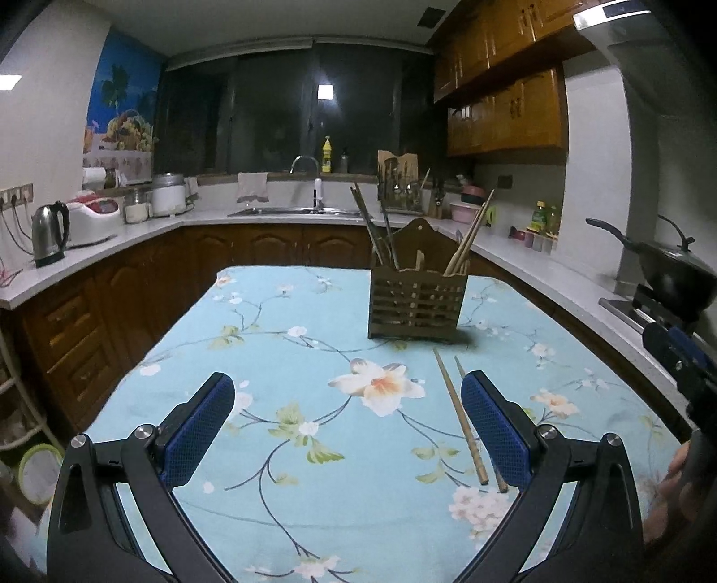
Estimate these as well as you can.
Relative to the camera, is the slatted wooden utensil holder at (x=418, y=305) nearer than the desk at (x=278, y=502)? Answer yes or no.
no
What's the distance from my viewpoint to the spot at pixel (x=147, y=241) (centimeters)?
104.2 cm
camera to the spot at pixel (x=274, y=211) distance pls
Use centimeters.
173.4 cm
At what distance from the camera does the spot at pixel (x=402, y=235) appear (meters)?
0.430 m
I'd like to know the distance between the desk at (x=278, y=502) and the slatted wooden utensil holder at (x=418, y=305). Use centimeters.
32.4 cm
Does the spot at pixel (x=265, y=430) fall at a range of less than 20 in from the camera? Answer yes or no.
yes
